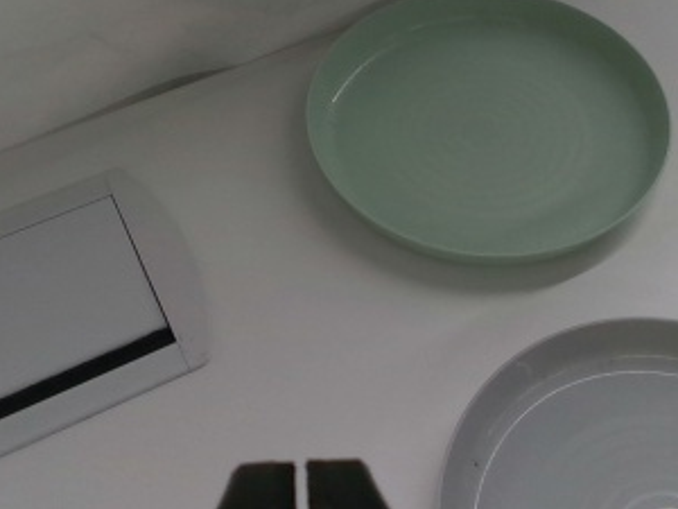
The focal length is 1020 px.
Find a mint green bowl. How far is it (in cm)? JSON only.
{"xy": [487, 111], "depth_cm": 54.9}
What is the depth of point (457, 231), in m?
0.505
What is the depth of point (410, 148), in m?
0.541
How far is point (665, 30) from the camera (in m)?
0.568
